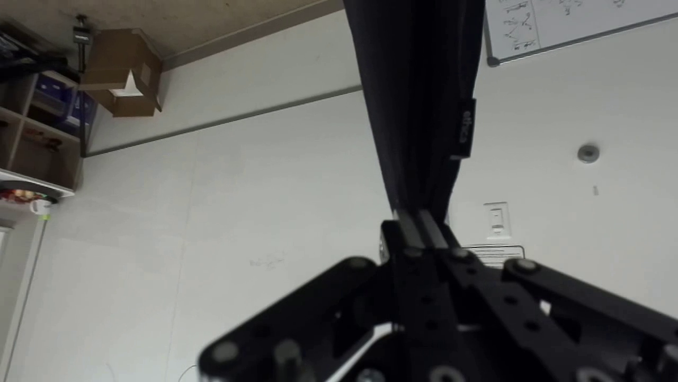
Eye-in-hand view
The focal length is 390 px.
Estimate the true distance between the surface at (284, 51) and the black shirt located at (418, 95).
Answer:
193.8 cm
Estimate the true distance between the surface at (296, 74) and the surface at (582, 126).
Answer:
121.1 cm
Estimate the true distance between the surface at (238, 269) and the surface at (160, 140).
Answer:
104.5 cm
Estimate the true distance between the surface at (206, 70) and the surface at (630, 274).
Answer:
214.5 cm
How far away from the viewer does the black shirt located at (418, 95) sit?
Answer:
15.1 cm
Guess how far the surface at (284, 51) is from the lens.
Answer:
194.7 cm
